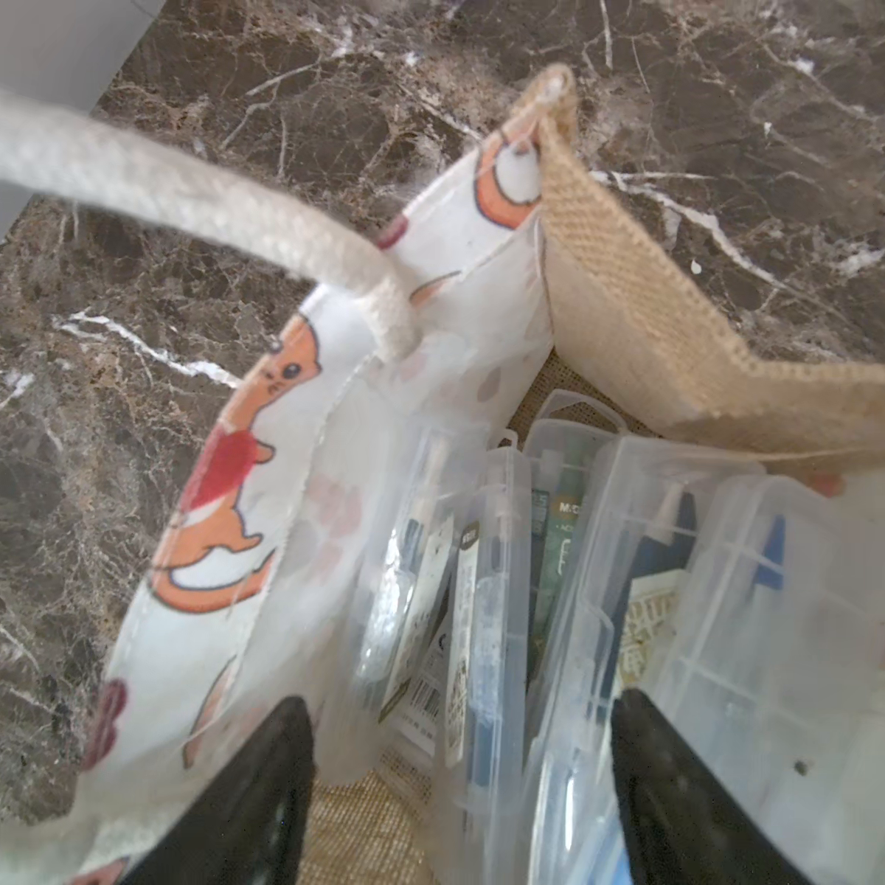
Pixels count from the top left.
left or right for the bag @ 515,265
Right.
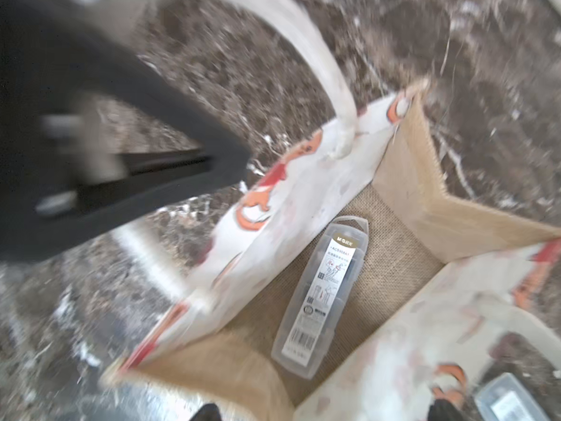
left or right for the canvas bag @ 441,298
Right.
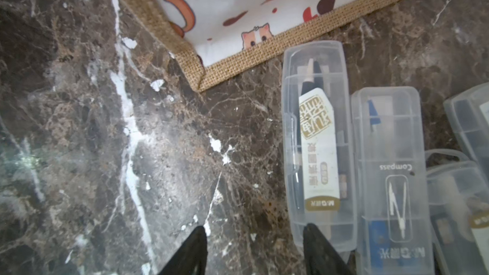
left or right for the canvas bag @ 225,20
Left.
